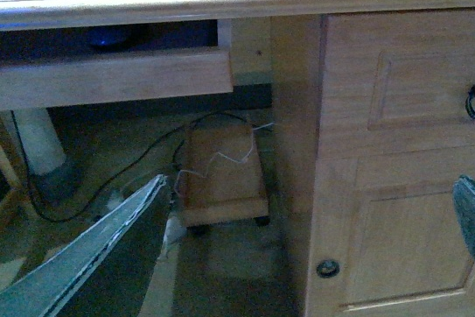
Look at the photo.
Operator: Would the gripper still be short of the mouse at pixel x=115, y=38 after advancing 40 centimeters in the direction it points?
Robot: No.
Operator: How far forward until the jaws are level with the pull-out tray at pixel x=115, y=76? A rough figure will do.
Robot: 23 centimeters.
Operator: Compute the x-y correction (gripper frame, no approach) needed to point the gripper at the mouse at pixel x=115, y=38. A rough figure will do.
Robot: Left by 17 centimeters, down by 4 centimeters.
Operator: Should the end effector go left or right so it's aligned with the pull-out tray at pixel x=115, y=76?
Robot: Left.
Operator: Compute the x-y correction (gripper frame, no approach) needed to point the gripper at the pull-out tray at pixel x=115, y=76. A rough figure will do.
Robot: Left by 17 centimeters, down by 7 centimeters.
